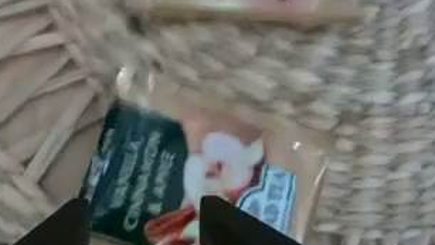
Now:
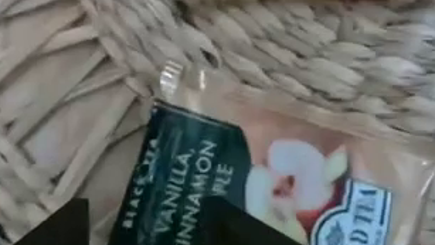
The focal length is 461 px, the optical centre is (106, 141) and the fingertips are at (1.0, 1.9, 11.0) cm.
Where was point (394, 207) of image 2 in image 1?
[298, 187]
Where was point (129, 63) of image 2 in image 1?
[90, 66]
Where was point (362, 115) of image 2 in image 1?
[275, 114]
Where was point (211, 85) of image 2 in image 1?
[158, 87]
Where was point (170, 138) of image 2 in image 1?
[124, 128]
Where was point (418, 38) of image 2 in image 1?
[318, 56]
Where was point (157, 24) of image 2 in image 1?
[114, 35]
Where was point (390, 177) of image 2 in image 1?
[295, 164]
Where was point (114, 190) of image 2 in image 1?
[76, 171]
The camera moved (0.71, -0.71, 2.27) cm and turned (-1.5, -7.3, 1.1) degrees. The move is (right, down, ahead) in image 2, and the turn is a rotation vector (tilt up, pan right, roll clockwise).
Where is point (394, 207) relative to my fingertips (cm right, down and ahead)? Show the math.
Match in image 1: (298, 187)
Lens distortion: small
With the camera's turn undone = (298, 187) rotated by (1.5, 7.3, -1.1) degrees = (371, 173)
Shift in y = 173 − 207 = -34 px
Pixels from centre = 173 − 141 = 32 px
Depth = (focal length × move down − pixels from centre × move ahead) ÷ shift = (461 × (-0.71) − 32 × 2.27) ÷ (-34) = (-327.31 − 72.64) ÷ (-34) = -399.95 ÷ (-34) = 11.8 cm
Right of the camera = (x − centre x) × depth ÷ focal length = (394 − 106) × 11.8 ÷ 461 = 7.4 cm
Down from the camera = (y − centre y) × depth ÷ focal length = (207 − 141) × 11.8 ÷ 461 = 1.7 cm
From the fingertips = (right, down, depth) − fingertips = (7.4, 1.7, 11.8) − (1.0, 1.9, 11.0) = (6.4, -0.2, 0.8) cm
Between the fingers? no
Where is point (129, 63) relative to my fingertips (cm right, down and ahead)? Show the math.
Match in image 1: (90, 66)
Lens distortion: small
With the camera's turn undone = (90, 66) rotated by (1.5, 7.3, -1.1) degrees = (147, 53)
Shift in x = 147 − 129 = 18 px
Pixels from centre = 147 − 106 = 41 px
Depth = (focal length × move right − pixels from centre × move ahead) ÷ shift = (461 × 0.71 − 41 × 2.27) ÷ 18 = (327.31 − 93.07) ÷ 18 = 234.24 ÷ 18 = 13.0 cm
Right of the camera = (x − centre x) × depth ÷ focal length = (129 − 106) × 13.0 ÷ 461 = 0.6 cm
Down from the camera = (y − centre y) × depth ÷ focal length = (63 − 141) × 13.0 ÷ 461 = -2.2 cm
From the fingertips = (right, down, depth) − fingertips = (0.6, -2.2, 13.0) − (1.0, 1.9, 11.0) = (-0.4, -4.1, 2.0) cm
Between the fingers? no
